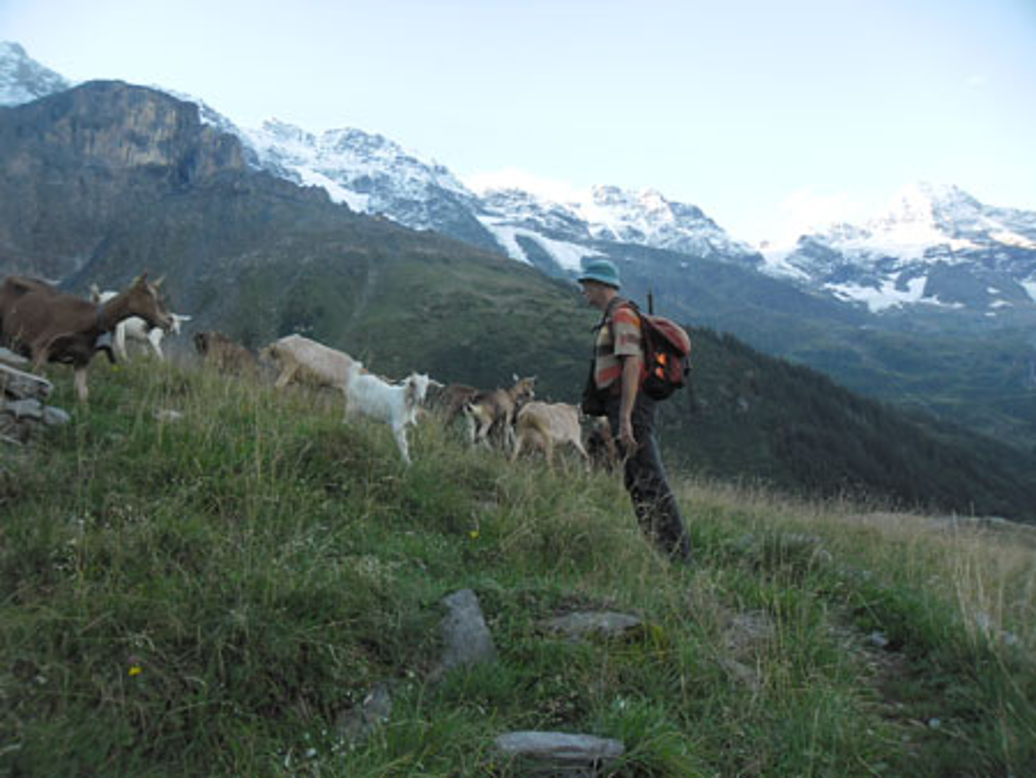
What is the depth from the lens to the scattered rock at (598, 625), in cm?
320.0
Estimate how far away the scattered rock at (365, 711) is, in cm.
235.0
